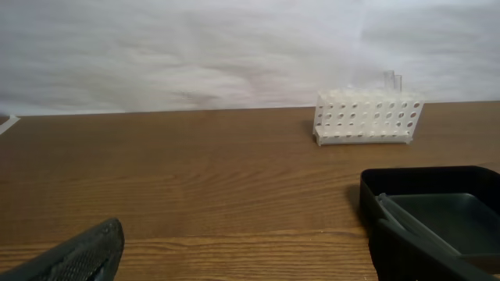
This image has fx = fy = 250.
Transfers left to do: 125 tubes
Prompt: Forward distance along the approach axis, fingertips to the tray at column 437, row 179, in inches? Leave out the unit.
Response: 9.3

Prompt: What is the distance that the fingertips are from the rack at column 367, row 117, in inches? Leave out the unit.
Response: 17.0

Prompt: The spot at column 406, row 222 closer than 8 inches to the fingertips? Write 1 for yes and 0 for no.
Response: 0

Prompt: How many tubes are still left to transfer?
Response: 125 tubes

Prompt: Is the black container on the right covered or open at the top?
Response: The black container is open at the top.

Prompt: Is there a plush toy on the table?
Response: No, there isn't.

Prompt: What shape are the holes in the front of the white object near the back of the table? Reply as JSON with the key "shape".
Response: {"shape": "round"}

